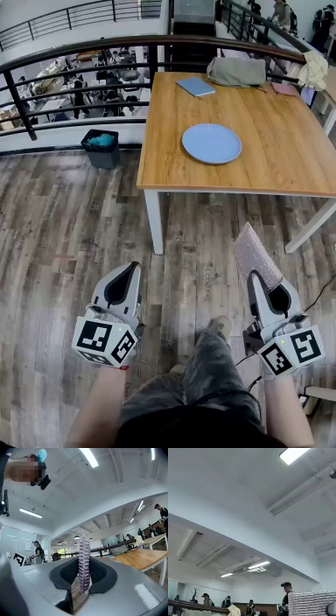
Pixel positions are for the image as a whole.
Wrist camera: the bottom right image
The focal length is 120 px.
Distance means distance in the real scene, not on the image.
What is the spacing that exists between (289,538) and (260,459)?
2.07 m

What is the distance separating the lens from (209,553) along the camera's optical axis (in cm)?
525.7

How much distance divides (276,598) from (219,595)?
2.81 meters

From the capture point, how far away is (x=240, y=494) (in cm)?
275.6

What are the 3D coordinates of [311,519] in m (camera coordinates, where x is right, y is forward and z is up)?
(1.683, 3.513, 0.411)

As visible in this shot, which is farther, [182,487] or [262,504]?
[262,504]

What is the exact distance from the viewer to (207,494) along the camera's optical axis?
2.13 metres

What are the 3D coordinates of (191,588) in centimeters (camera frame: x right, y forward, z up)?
(-296.1, 503.0, -268.7)

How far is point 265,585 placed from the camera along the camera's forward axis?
17.787 ft

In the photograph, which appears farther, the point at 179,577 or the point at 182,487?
the point at 179,577

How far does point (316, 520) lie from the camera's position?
3557 millimetres

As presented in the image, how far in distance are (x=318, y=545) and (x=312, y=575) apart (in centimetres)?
121.8

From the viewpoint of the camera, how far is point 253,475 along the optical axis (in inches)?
105.49

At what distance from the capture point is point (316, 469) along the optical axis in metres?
2.54

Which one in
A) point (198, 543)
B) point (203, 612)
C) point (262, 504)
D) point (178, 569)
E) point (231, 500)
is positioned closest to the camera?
point (203, 612)

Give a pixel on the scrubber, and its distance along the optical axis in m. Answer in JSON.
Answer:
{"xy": [315, 611], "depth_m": 0.199}

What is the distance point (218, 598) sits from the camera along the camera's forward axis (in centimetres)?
526.9

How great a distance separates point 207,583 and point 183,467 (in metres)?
5.36
